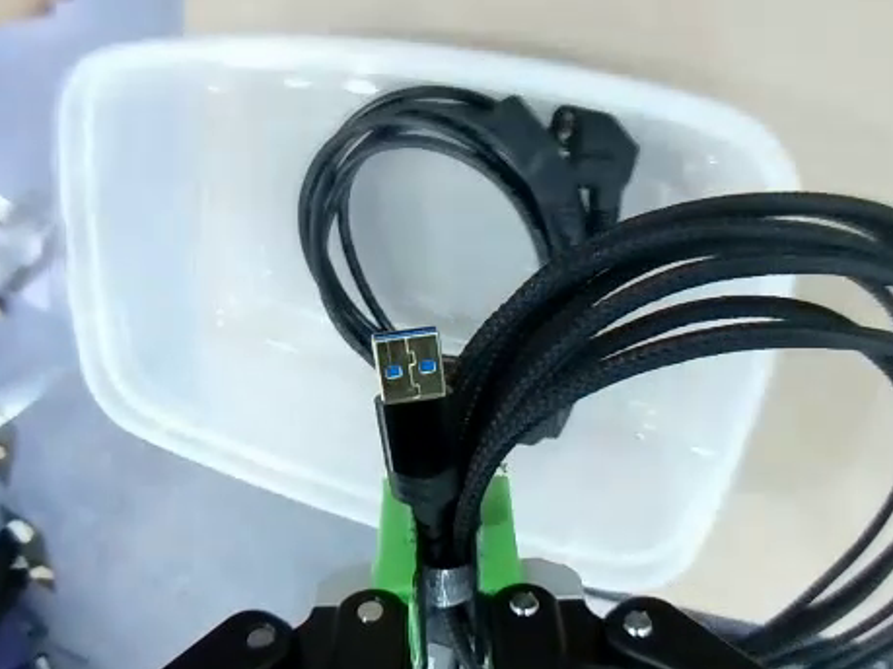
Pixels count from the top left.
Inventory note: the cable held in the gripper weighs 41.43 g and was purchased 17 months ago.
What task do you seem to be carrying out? Moving cables into or out of a container
Give me the width of the USB plug at pixel x=411, y=382, please. Reply in plain English. Probably around 1.1 cm.
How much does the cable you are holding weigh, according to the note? According to the note, the cable I am holding weighs 41.43 g.
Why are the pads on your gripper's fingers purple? The pads on my gripper's fingers are green, not purple.
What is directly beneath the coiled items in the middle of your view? It is a translucent white plastic container.
